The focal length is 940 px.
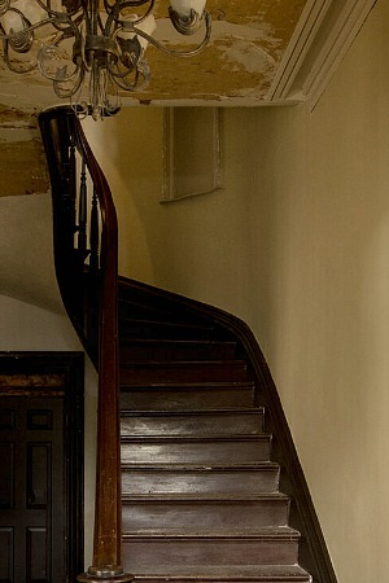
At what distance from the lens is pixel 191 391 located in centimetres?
528

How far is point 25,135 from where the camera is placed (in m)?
5.01

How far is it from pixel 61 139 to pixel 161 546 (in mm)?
2392

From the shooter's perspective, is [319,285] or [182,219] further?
[182,219]

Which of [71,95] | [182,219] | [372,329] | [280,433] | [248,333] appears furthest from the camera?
[182,219]

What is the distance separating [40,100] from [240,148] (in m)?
1.81

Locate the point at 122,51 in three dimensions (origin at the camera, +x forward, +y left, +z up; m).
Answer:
(2.54, 0.19, 0.64)

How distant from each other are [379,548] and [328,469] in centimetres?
71

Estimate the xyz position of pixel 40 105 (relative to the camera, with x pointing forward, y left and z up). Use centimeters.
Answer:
(459, 75, 90)

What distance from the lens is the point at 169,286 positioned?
7115 millimetres

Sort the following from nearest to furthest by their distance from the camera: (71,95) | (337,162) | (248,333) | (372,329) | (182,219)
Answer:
(71,95) < (372,329) < (337,162) < (248,333) < (182,219)

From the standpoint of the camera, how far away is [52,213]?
5.93m

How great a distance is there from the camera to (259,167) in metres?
5.46

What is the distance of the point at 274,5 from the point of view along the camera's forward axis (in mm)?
3500

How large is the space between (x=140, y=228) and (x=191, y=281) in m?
0.81

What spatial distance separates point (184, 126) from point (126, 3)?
4.85 metres

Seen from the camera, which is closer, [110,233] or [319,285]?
[319,285]

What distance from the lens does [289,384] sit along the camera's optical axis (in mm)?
4645

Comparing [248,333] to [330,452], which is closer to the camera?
[330,452]

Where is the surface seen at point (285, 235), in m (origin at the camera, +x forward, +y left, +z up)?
(4.75, -0.45, 0.28)

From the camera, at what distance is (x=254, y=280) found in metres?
5.51

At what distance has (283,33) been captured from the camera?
12.2 feet

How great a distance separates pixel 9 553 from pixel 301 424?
3367mm
